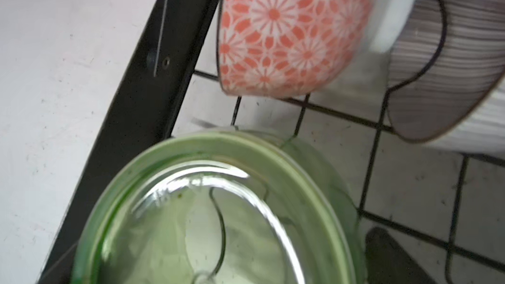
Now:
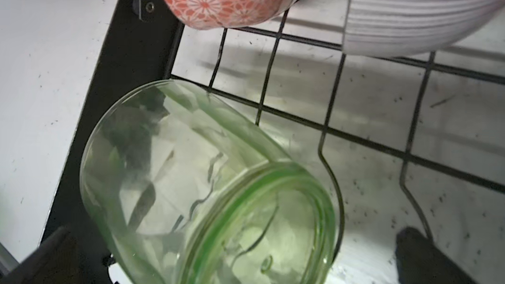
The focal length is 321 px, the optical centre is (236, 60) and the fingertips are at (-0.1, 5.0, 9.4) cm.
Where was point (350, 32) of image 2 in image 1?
[455, 136]
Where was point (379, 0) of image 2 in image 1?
[504, 114]
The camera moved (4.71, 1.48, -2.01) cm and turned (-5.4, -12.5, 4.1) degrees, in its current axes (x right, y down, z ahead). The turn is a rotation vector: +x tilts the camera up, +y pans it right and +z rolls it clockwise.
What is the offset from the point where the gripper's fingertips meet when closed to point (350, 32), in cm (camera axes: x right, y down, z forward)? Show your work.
Same point in image 1: (455, 136)
Lens distortion: small
Without the rotation = (455, 136) rotated by (5.4, 12.5, -4.1) degrees = (577, 95)
Parallax in x = 577 - 350 = 227 px
Pixels from centre = 577 - 236 = 341 px
Depth = (focal length * move right - pixels from centre * move ahead) / parallax = (321 * 4.71 - 341 * (-2.01)) / 227 = (1511.91 - (-685.41)) / 227 = 2197.32 / 227 = 9.7 cm
Right of the camera = (x - centre x) * depth / focal length = (350 - 236) * 9.7 / 321 = 3.4 cm
Down from the camera = (y - centre y) * depth / focal length = (32 - 60) * 9.7 / 321 = -0.8 cm
Offset = (right, down, depth) - fingertips = (3.4, -0.8, 9.7) - (-0.1, 5.0, 9.4) = (3.5, -5.8, 0.3) cm
Would closing now pinch that exact spot? no
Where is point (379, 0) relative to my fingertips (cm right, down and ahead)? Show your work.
Same point in image 1: (504, 114)
Lens distortion: small
Without the rotation = (504, 114) rotated by (5.4, 12.5, -4.1) degrees = (651, 66)
Parallax in x = 651 - 379 = 272 px
Pixels from centre = 651 - 236 = 415 px
Depth = (focal length * move right - pixels from centre * move ahead) / parallax = (321 * 4.71 - 415 * (-2.01)) / 272 = (1511.91 - (-834.15)) / 272 = 2346.06 / 272 = 8.6 cm
Right of the camera = (x - centre x) * depth / focal length = (379 - 236) * 8.6 / 321 = 3.8 cm
Down from the camera = (y - centre y) * depth / focal length = (0 - 60) * 8.6 / 321 = -1.6 cm
Offset = (right, down, depth) - fingertips = (3.8, -1.6, 8.6) - (-0.1, 5.0, 9.4) = (3.9, -6.6, -0.8) cm
Would closing now pinch that exact spot? no
